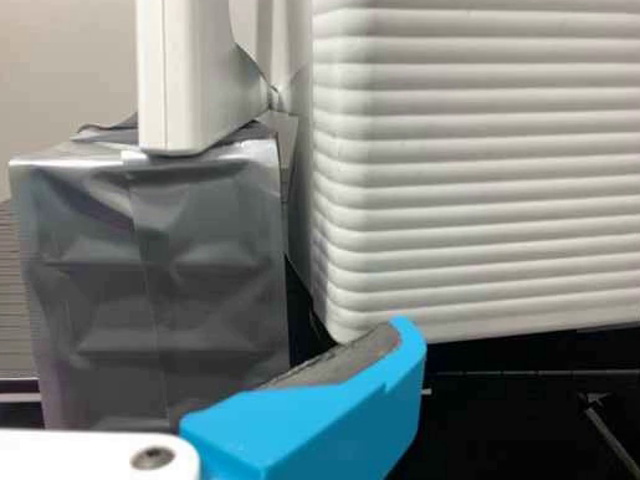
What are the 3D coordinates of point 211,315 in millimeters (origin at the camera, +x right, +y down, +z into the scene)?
(-39, 27, 195)

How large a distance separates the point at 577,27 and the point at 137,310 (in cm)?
17.2

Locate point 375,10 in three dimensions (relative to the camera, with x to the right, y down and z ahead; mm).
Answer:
(16, -67, 158)

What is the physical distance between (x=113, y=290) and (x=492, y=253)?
135 millimetres

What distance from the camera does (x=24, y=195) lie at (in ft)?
0.584

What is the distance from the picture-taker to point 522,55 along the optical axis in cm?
16.6

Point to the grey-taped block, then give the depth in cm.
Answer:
(155, 286), 19.0 cm

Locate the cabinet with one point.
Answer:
[502,149]

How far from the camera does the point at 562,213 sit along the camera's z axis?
18.9cm

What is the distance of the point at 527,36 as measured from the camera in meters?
0.165

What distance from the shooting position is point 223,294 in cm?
19.2

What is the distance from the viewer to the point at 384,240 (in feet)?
0.598

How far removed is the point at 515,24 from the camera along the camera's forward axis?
162mm

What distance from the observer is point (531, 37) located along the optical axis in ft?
0.542

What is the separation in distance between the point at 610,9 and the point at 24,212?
195 millimetres

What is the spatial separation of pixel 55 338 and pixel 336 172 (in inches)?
4.63
